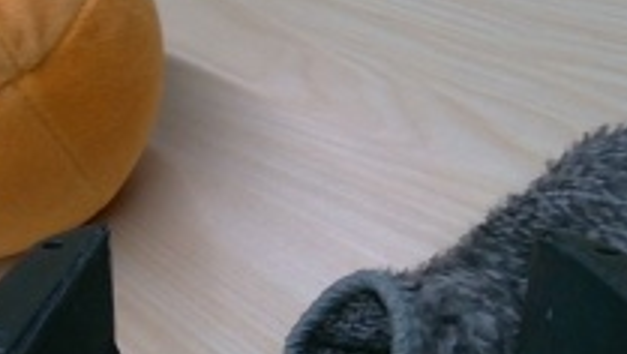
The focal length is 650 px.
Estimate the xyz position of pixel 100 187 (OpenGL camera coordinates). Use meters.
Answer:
(-0.059, -0.003, -0.175)

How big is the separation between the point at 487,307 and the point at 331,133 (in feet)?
0.33

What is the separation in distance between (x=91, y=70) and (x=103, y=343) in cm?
8.4

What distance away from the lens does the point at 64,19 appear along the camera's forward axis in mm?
147

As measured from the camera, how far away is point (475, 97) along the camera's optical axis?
230 millimetres

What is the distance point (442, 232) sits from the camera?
0.623ft

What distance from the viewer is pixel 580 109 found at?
0.725 feet

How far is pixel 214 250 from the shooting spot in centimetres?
19.2

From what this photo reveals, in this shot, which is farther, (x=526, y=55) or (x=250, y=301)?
(x=526, y=55)

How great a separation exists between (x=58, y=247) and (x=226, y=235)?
0.350ft

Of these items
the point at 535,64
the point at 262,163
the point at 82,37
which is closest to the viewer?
the point at 82,37

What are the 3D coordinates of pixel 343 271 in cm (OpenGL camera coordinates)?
(0.8, -2.7, -18.3)

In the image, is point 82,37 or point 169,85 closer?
point 82,37

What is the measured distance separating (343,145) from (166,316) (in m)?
0.08

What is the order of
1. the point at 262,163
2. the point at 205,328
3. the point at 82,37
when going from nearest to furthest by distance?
the point at 82,37 → the point at 205,328 → the point at 262,163

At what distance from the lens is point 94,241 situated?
0.09 meters

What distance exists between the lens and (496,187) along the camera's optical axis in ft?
0.66

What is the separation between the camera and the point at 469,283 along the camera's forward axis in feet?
0.45

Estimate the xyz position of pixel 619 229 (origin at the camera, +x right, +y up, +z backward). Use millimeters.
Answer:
(65, -12, -145)

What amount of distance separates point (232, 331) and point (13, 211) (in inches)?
2.55

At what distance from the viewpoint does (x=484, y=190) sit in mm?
200

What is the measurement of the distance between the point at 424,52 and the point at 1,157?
159 mm

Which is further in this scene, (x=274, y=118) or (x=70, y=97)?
(x=274, y=118)
